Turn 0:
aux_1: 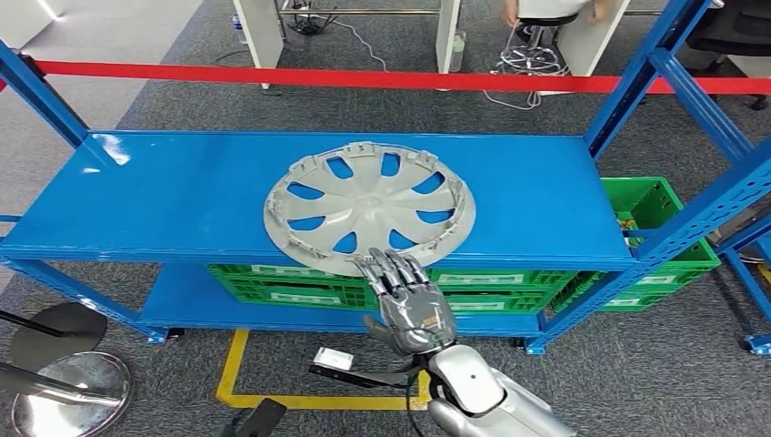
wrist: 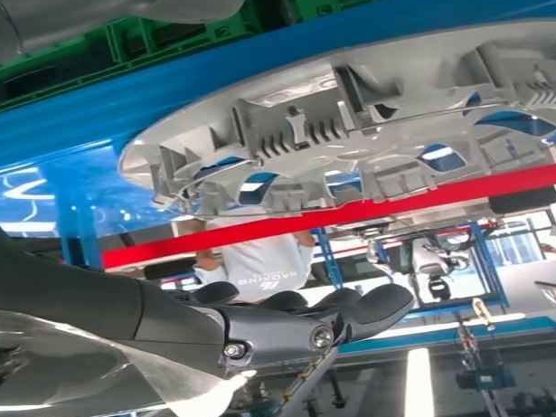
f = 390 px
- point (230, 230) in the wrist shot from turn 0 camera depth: 0.527 m
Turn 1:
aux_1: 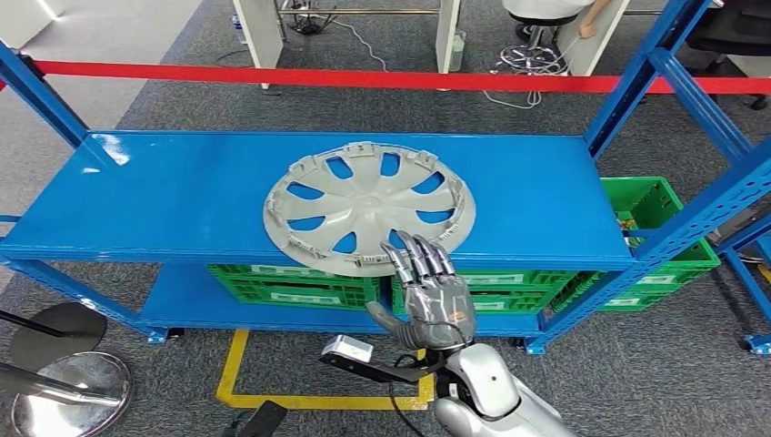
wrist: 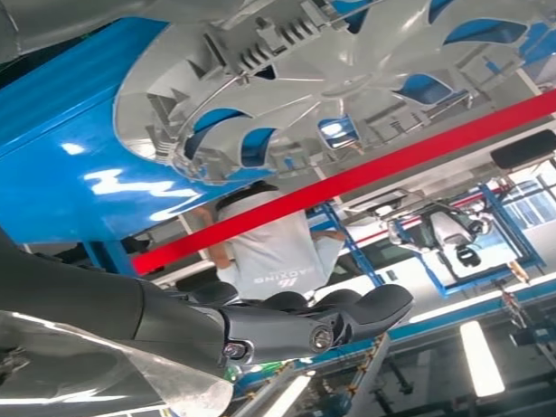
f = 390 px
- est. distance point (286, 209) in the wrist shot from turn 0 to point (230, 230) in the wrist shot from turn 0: 0.170 m
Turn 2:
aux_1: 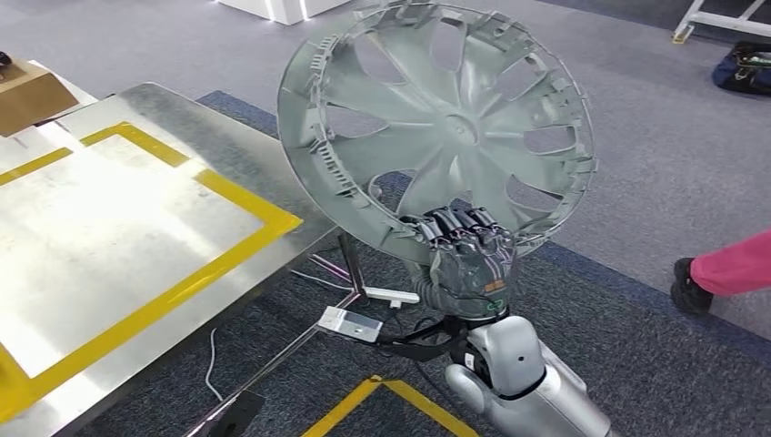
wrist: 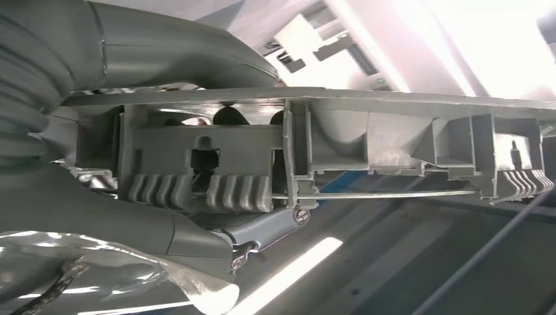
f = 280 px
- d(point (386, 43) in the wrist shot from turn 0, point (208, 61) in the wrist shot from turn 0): 0.080 m
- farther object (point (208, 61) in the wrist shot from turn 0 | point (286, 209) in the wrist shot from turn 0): point (286, 209) in the wrist shot from turn 0
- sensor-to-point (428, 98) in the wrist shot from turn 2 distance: 0.091 m
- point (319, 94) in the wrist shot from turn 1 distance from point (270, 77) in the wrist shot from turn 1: 0.061 m
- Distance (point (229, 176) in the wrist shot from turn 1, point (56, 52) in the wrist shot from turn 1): 0.164 m
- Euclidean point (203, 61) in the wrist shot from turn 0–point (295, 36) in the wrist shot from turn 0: 0.043 m
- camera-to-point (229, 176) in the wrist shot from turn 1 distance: 0.340 m
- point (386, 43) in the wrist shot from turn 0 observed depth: 0.159 m
